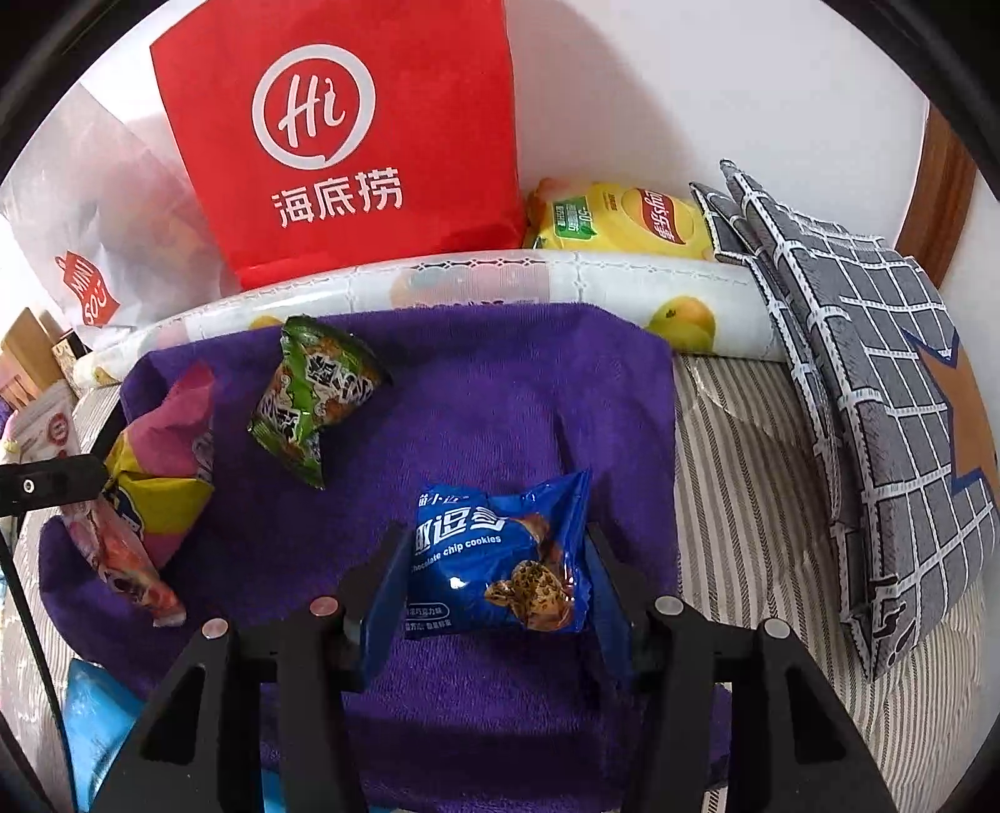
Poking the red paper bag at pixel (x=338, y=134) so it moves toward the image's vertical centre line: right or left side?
Left.

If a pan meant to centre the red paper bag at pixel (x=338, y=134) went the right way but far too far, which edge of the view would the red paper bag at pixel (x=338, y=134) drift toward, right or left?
Right.

